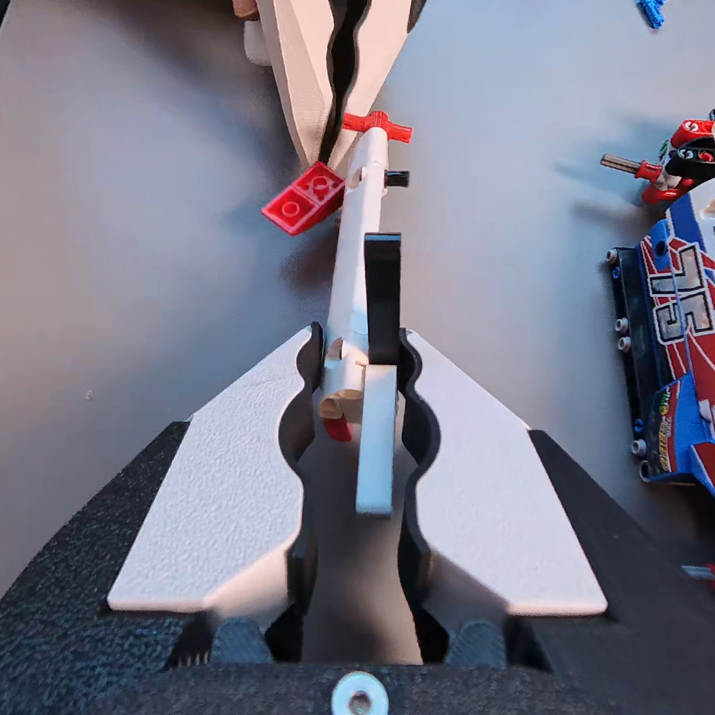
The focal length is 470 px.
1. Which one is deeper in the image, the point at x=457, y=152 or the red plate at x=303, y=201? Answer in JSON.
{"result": "point at x=457, y=152"}
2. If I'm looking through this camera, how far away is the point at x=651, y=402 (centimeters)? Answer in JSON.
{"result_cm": 16.5}
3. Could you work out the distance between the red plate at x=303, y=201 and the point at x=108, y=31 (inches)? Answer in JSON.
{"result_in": 6.8}
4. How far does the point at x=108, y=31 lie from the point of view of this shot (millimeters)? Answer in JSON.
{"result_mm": 253}
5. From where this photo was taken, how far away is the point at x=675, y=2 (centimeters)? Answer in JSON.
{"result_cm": 26.6}
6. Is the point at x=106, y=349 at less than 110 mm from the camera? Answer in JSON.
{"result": false}
